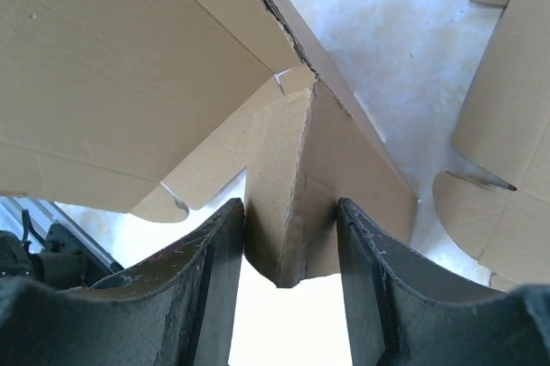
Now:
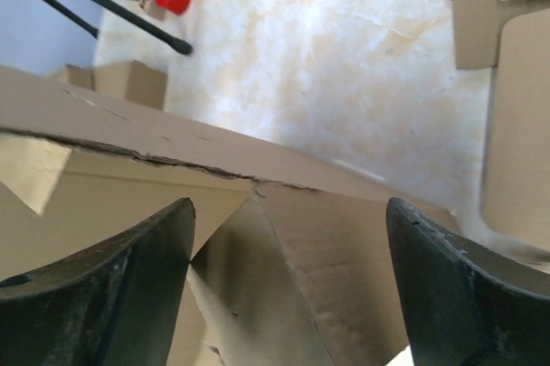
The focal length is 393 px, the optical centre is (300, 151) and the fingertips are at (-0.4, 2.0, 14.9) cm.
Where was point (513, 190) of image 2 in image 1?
[485, 118]
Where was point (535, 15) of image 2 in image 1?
out of view
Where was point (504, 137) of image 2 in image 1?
[492, 70]
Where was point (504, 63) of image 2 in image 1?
[514, 2]
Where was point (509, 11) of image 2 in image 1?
out of view
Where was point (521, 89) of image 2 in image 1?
[522, 28]
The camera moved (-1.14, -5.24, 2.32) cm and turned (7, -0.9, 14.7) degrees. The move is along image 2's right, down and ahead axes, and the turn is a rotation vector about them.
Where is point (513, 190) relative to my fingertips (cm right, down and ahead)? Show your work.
Match in image 1: (485, 118)
Lens distortion: small
With the camera's turn undone = (485, 118) rotated by (-7, 0.9, -14.7) degrees = (482, 119)
Disparity in y = 119 − 190 = -71 px
Pixels from centre = 119 − 151 = -32 px
Depth = (focal length × move down − pixels from centre × move ahead) / disparity = (393 × (-5.24) − (-32) × 2.32) / (-71) = (-2059.32 − (-74.24)) / (-71) = -1985.08 / (-71) = 28.0 cm
Right of the camera = (x − centre x) × depth / focal length = (513 − 300) × 28.0 / 393 = 15.2 cm
Down from the camera = (y − centre y) × depth / focal length = (190 − 151) × 28.0 / 393 = 2.8 cm
Offset = (right, down, depth) − fingertips = (15.2, 2.8, 28.0) − (-0.4, 2.0, 14.9) = (15.6, 0.8, 13.1) cm
Is that point where the fingertips would close? no
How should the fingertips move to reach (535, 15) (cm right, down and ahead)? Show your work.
Match in image 1: out of view, so can't triangulate
Depth by eye ≈ 28.1 cm
Right of the camera ≈ 17.1 cm
Down from the camera ≈ -9.9 cm
Offset = (right, down, depth) − fingertips = (17.1, -9.9, 28.1) − (-0.4, 2.0, 14.9) = (17.5, -11.9, 13.2) cm
Is that point where the fingertips would close? no
